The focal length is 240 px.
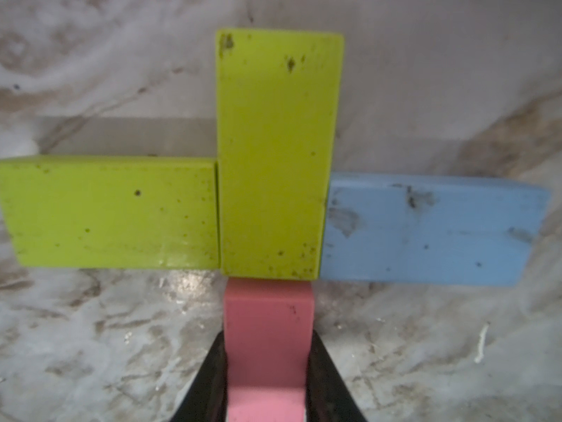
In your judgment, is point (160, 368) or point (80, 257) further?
point (160, 368)

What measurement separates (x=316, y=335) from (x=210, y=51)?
95 millimetres

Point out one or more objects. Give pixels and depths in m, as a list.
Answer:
- flat pink rectangular brick [268, 310]: 0.072 m
- light blue brick [431, 230]: 0.069 m

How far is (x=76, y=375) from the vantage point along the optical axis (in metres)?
0.099

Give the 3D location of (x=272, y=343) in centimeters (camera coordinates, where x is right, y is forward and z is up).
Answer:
(-0.3, 7.5, -3.9)

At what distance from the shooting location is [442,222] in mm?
68

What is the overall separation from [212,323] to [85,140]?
74mm

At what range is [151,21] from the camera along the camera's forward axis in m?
0.062

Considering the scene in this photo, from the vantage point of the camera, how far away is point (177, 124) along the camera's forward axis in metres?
0.070

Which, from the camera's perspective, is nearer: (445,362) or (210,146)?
(210,146)

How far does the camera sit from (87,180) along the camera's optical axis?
60 millimetres

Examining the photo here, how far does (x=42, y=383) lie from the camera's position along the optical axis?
99mm

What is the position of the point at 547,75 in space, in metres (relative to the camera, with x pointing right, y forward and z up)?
(0.076, 0.072, 0.036)

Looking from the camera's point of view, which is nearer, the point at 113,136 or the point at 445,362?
the point at 113,136

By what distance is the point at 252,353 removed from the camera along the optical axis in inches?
3.00

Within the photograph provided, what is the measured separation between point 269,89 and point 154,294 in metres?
0.080

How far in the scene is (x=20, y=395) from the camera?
0.331ft

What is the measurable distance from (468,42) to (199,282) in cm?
10.9
